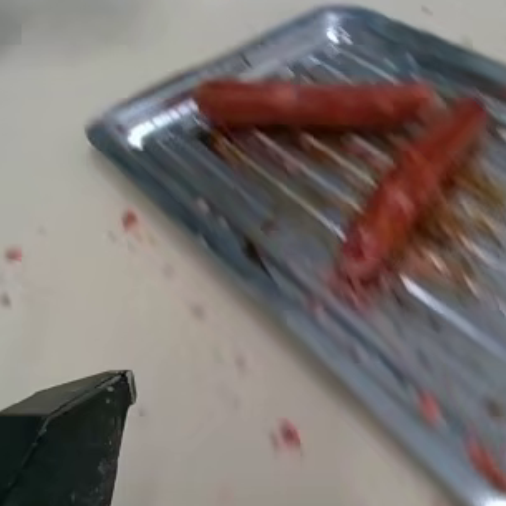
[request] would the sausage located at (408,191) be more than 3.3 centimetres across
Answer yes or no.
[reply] no
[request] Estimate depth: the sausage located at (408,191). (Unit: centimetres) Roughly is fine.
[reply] 21 centimetres
